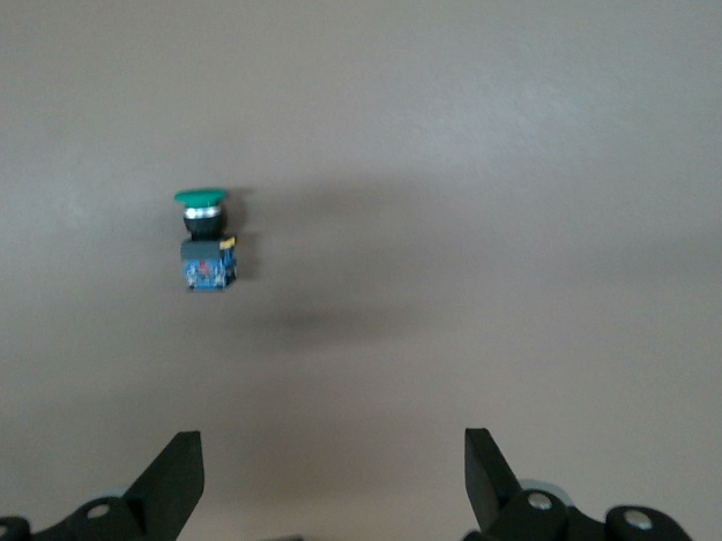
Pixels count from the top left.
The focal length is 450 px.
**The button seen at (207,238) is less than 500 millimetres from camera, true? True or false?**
True

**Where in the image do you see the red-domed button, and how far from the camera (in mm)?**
Red-domed button not found

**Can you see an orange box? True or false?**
False

